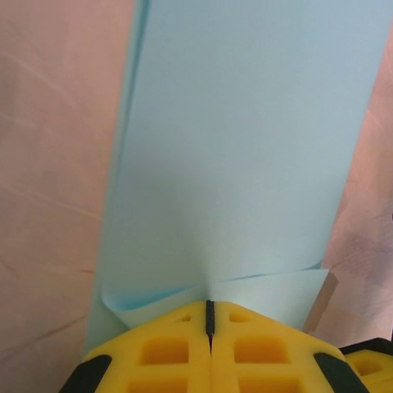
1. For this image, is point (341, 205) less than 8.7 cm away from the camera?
no
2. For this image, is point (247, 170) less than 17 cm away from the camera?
yes
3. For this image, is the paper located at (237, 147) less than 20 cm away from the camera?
yes
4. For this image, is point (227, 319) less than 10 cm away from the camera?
yes
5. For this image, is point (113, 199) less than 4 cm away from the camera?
no
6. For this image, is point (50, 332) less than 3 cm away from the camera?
no
